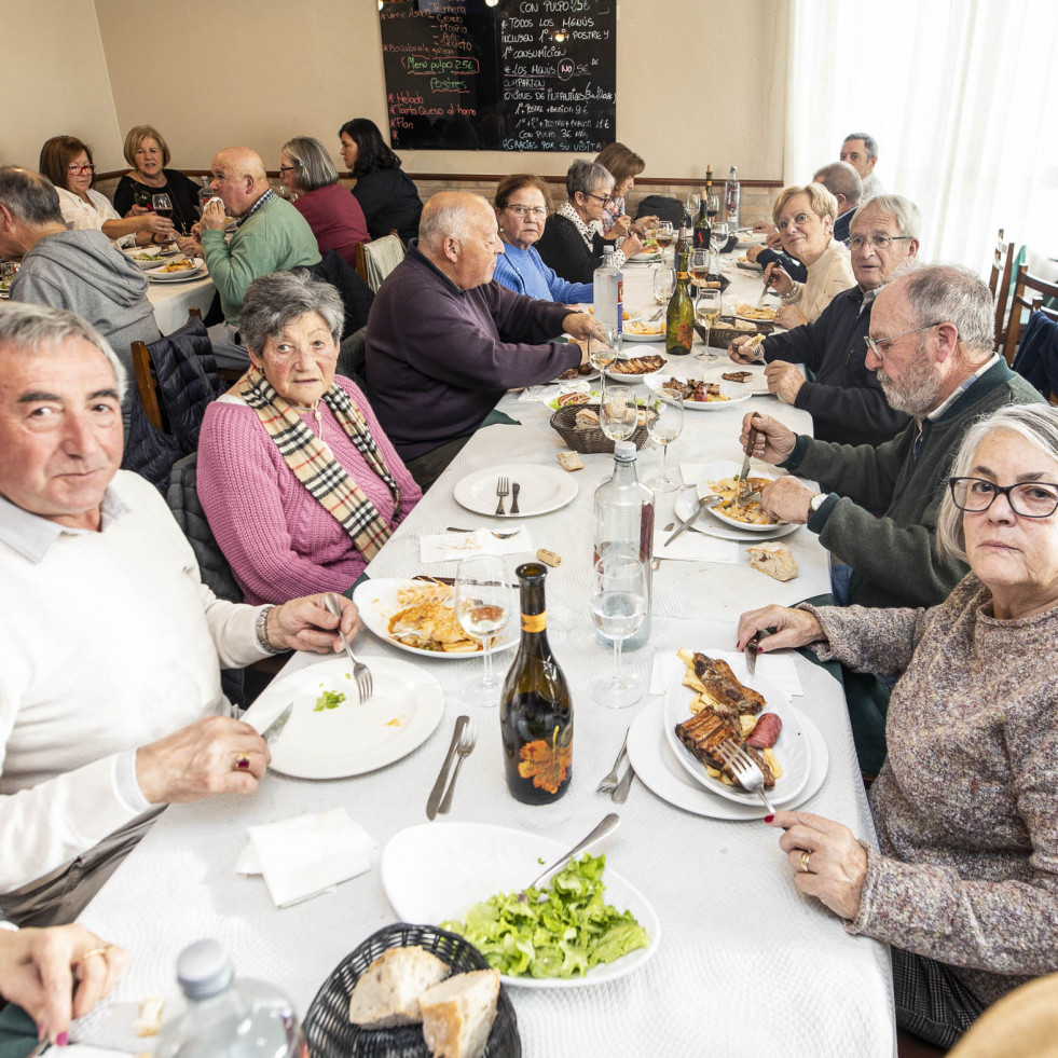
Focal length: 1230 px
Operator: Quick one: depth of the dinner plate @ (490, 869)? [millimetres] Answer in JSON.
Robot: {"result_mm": 1255}
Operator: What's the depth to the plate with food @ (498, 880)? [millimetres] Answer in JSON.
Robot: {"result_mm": 1244}
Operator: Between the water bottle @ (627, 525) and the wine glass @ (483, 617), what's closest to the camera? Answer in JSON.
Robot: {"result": "wine glass"}
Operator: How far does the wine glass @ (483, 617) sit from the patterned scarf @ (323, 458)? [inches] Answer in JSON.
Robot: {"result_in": 29.0}
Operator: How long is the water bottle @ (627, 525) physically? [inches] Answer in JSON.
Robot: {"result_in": 12.0}
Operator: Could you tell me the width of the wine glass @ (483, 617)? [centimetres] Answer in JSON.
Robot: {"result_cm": 6.2}
